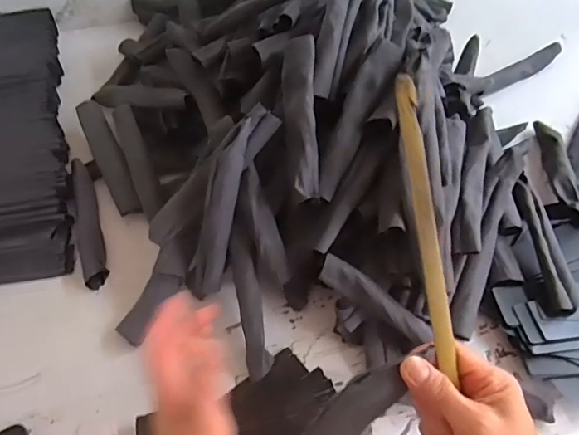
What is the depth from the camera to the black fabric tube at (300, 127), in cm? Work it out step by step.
Edges: (296, 37), (302, 200)
Physical span across the view ≈ 17.2 cm
Span in the image = sqrt((302 - 296)^2 + (200 - 37)^2) = 163 px
Focal length ≈ 490 px
Distance = focal length * physical span / span in the image = 490 * 17.2 / 163 = 51.7 cm
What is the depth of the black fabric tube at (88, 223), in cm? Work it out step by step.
Edges: (74, 158), (98, 289)
Physical span across the view ≈ 16.5 cm
Span in the image = sqrt((98 - 74)^2 + (289 - 158)^2) = 133 px
Distance = focal length * physical span / span in the image = 490 * 16.5 / 133 = 60.8 cm
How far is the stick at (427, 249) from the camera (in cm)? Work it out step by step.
Edges: (403, 74), (449, 380)
Physical span across the view ≈ 21.6 cm
Span in the image = sqrt((449 - 403)^2 + (380 - 74)^2) = 309 px
Distance = focal length * physical span / span in the image = 490 * 21.6 / 309 = 34.3 cm
